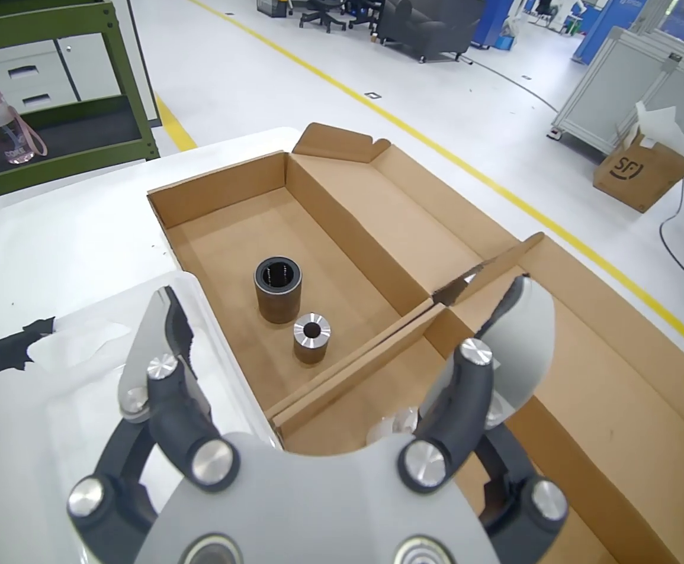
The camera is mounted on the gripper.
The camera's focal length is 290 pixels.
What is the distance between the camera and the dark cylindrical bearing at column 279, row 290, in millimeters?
286

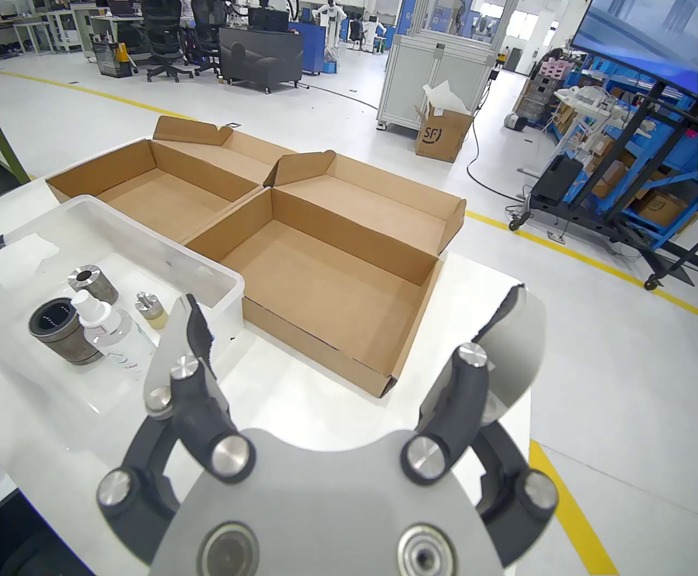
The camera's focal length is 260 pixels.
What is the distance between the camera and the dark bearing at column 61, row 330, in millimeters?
254

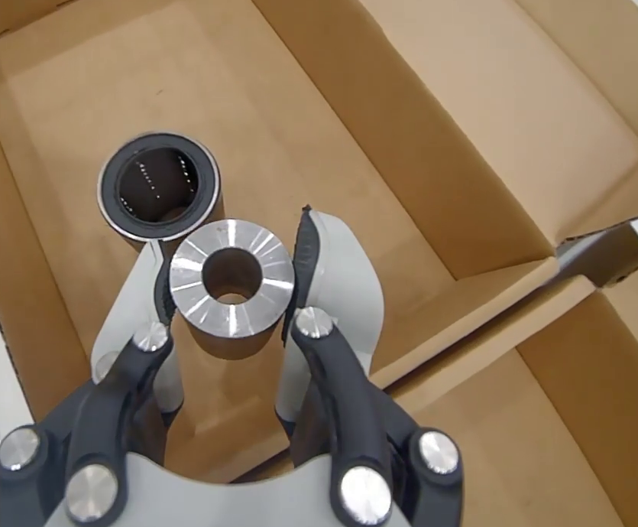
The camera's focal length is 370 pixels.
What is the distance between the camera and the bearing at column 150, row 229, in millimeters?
131

